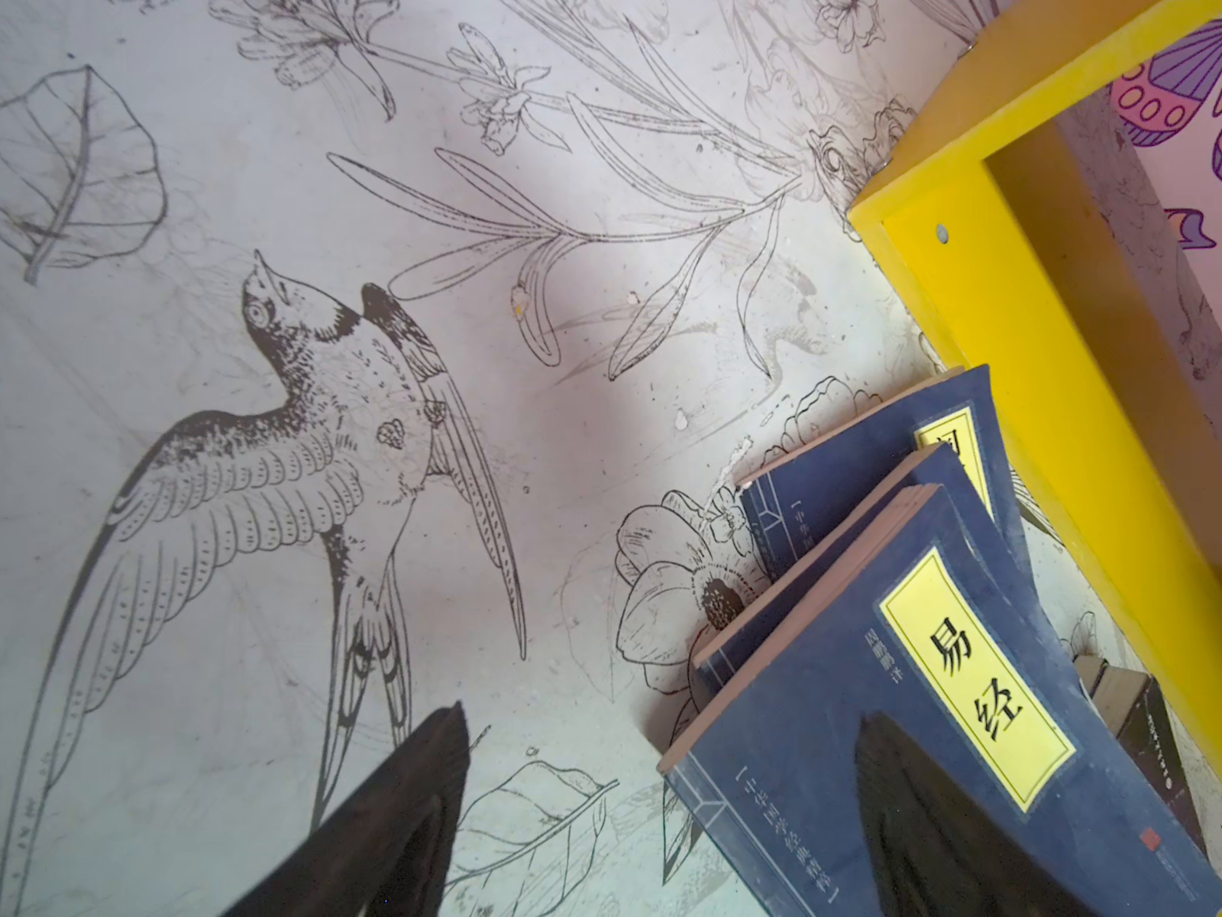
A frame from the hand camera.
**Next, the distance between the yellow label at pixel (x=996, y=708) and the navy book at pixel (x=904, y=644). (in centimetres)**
That's roughly 4.5 centimetres.

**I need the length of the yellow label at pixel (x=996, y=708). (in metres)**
Probably 0.089 metres.

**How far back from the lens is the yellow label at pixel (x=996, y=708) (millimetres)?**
It's about 188 millimetres away.

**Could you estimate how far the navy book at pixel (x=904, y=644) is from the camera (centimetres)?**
It's about 18.1 centimetres away.

